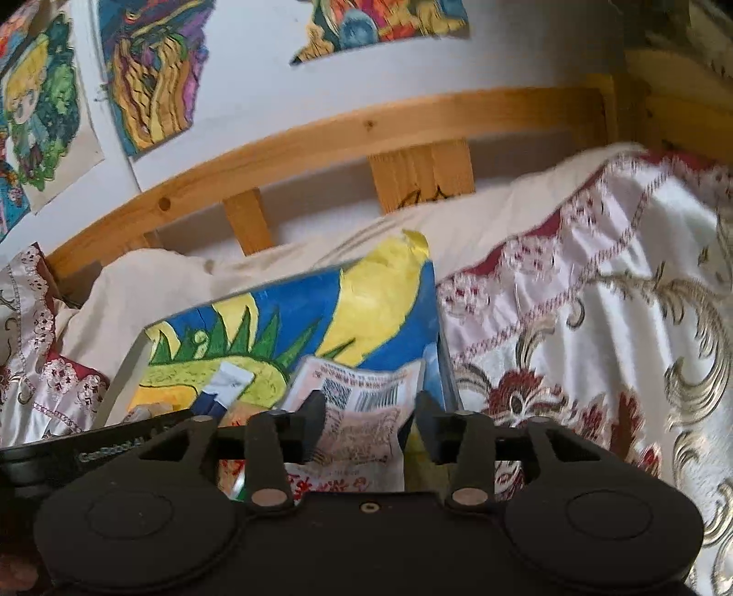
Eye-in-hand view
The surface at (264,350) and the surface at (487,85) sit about 42.2cm from each other.
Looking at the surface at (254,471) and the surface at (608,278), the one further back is the surface at (608,278).
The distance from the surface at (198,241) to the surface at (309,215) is 16.1cm.
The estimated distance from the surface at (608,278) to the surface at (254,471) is 24.6cm.
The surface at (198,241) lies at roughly 42.3cm from the camera.
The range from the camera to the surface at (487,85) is 35.7cm.
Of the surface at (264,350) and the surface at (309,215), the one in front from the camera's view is the surface at (264,350).
